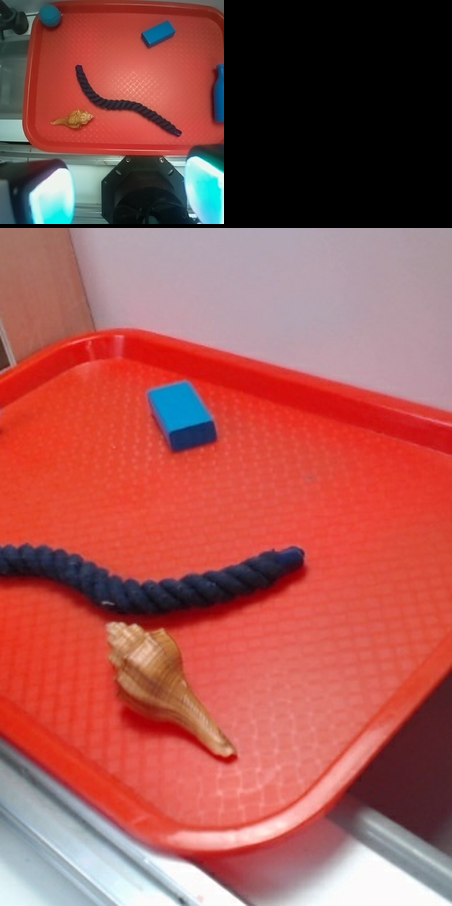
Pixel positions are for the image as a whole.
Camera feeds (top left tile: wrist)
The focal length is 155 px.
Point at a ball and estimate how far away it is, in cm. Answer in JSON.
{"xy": [50, 15], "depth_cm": 27.6}
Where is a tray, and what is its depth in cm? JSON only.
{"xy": [129, 42], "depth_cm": 30.0}
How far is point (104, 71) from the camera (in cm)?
29.5
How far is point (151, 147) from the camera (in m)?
0.28
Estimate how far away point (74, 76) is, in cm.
29.4
